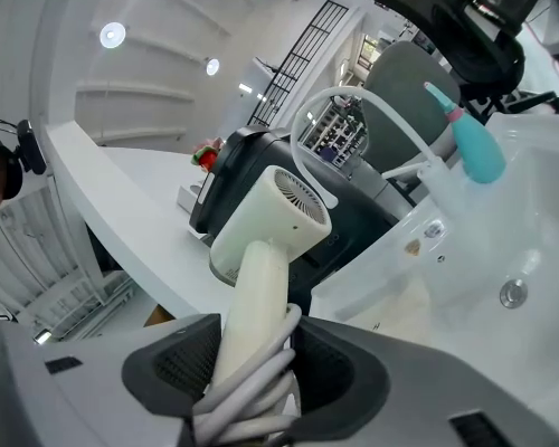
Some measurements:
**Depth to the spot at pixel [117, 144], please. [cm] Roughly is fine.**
Relative to the camera, the spot at pixel [117, 144] sits at a depth of 307 centimeters.

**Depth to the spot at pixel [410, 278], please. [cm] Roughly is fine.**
Relative to the camera, the spot at pixel [410, 278] sits at a depth of 30 centimeters.

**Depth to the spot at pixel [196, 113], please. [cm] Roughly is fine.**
Relative to the camera, the spot at pixel [196, 113] sits at a depth of 465 centimeters.

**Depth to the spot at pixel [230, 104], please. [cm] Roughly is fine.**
Relative to the camera, the spot at pixel [230, 104] sits at a depth of 529 centimeters.

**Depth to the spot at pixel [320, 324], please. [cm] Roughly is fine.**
Relative to the camera, the spot at pixel [320, 324] sits at a depth of 8 centimeters.

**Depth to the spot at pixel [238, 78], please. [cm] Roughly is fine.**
Relative to the camera, the spot at pixel [238, 78] sits at a depth of 470 centimeters.

